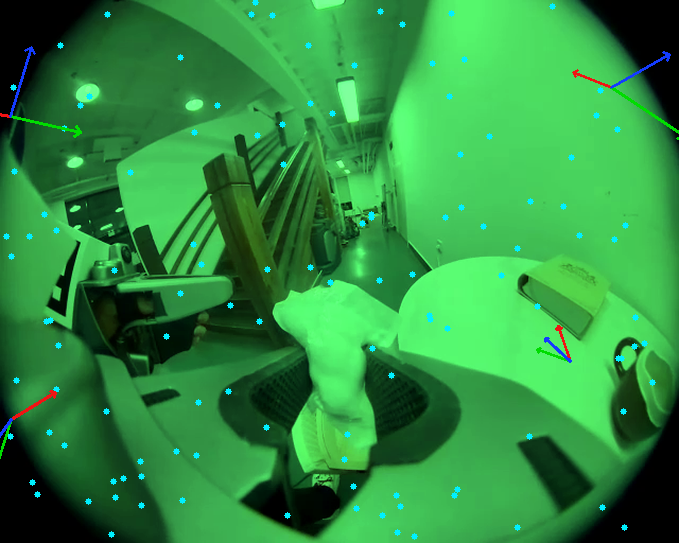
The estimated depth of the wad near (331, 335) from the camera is nine centimetres.
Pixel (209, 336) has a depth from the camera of one hundred thirty-eight centimetres.
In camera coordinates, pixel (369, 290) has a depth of one hundred sixty-nine centimetres.
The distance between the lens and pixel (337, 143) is three hundred twenty-two centimetres.
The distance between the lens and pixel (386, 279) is one hundred seventy-nine centimetres.
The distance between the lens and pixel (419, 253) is one hundred ninety-seven centimetres.
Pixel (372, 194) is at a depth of four hundred fourteen centimetres.
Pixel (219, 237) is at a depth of one hundred eighty-nine centimetres.
